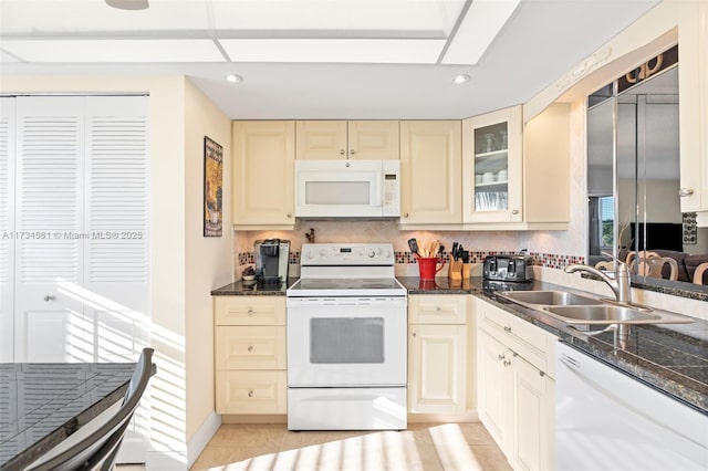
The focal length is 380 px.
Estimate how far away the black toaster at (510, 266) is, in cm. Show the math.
Edges: (482, 267), (530, 269)
True span ≈ 34.1 cm
Span in pixels = √((530 - 482)² + (269 - 267)²) = 48 px
Distance = focal length · true span / span in pixels = 380 · 34.1 / 48 = 270.0 cm
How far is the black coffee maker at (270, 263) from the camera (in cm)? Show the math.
Edges: (272, 238), (272, 283)
True span ≈ 33.6 cm
Span in pixels = 283 - 238 = 45 px
Distance = focal length · true span / span in pixels = 380 · 33.6 / 45 = 283.7 cm
